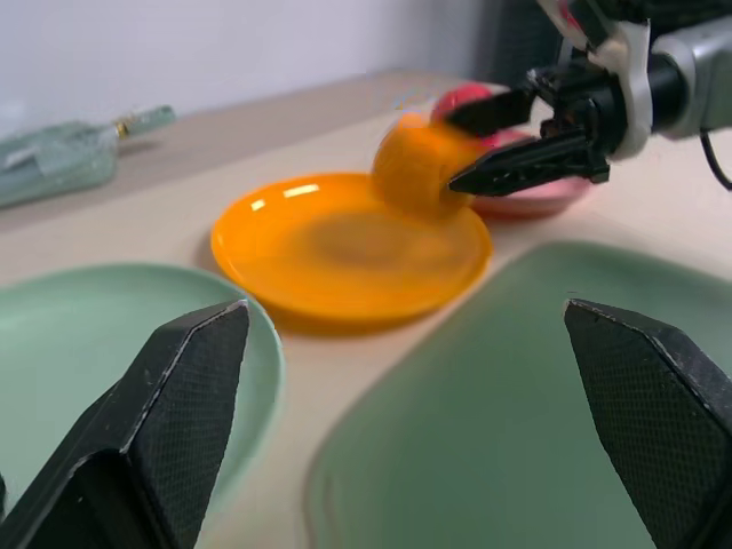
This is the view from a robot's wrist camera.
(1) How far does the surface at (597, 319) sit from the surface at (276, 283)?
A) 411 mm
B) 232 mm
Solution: B) 232 mm
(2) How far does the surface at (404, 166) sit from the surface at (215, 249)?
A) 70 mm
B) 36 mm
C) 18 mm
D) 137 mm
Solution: D) 137 mm
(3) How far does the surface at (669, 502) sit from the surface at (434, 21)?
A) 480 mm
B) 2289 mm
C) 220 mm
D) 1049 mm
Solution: D) 1049 mm
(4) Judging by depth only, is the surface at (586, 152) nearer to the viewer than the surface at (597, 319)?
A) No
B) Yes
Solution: A) No
